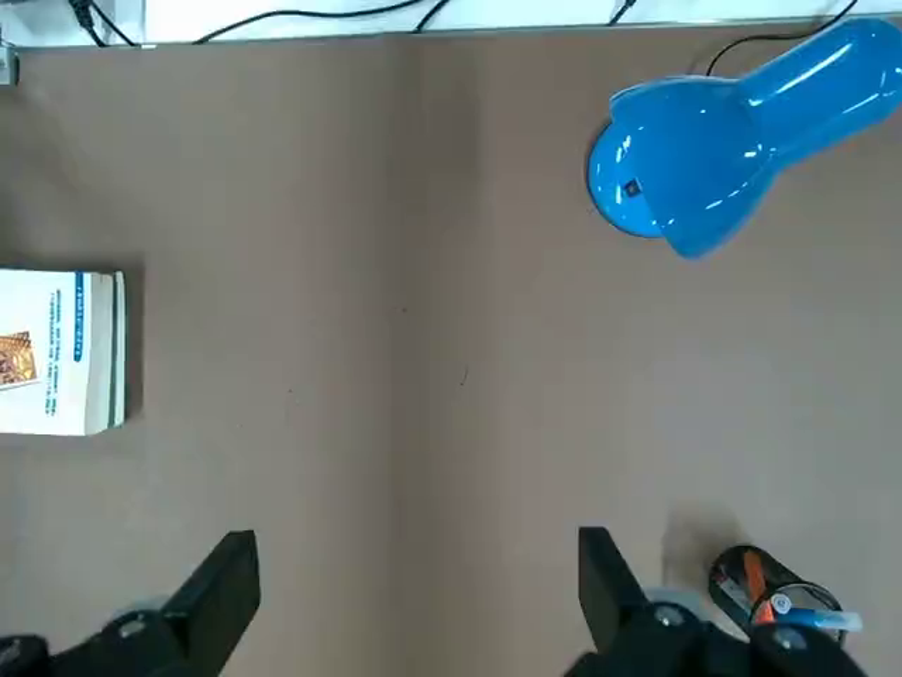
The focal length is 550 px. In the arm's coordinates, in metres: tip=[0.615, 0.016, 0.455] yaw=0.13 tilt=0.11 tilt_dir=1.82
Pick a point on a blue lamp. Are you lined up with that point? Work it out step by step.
Blue lamp: at (691, 151)
Spot straight below the gripper: (452, 388)
Error right in the image ~ 0.131 m
Error up in the image ~ 0.151 m
Image right, in the arm's axes = (cos(yaw), sin(yaw)) = (cos(0.13), sin(0.13)) = (0.992, 0.130)
Image up, in the arm's axes = (-sin(yaw), cos(yaw)) = (-0.130, 0.992)
Move = error right * image right + error up * image up = 0.131 * (0.992, 0.130) + 0.151 * (-0.130, 0.992) = (0.110, 0.167) m
New position = tip + move = (0.615, 0.016) + (0.110, 0.167) = (0.725, 0.183) m
Length of the move = sqrt(0.110**2 + 0.167**2) = 0.200 m
Lined up (within 0.02 m)? 0.200 >= 0.02, so no
